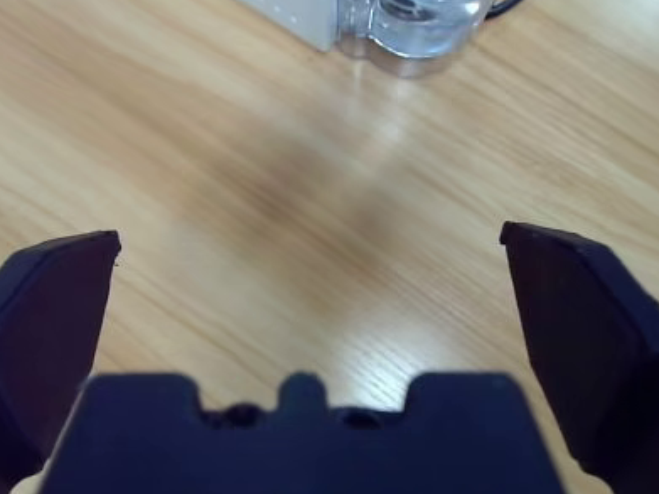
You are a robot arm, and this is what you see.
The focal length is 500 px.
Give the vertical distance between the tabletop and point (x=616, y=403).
About 210 millimetres.

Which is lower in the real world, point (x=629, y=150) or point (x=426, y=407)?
Point (x=629, y=150).

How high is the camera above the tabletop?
About 292 millimetres.

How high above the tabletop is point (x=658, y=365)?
About 217 millimetres.

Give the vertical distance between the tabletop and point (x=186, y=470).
About 243 millimetres.

